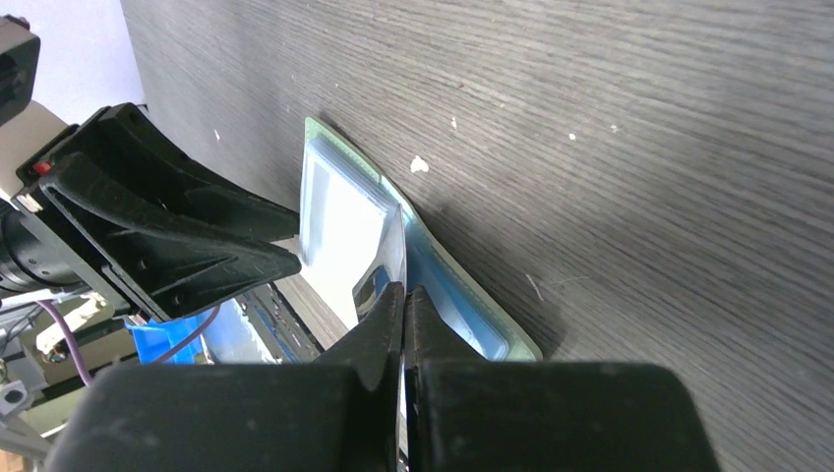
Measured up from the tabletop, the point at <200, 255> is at 6.7 cm.
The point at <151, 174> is 7.3 cm above the tabletop.
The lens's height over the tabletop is 10.5 cm.
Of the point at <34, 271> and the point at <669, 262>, the point at <34, 271> is higher.
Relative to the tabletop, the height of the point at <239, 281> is 5.2 cm.
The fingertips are 2.9 cm off the tabletop.
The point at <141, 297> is 9.9 cm above the tabletop.
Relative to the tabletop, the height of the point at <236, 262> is 5.2 cm.
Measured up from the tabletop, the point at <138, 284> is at 9.9 cm.
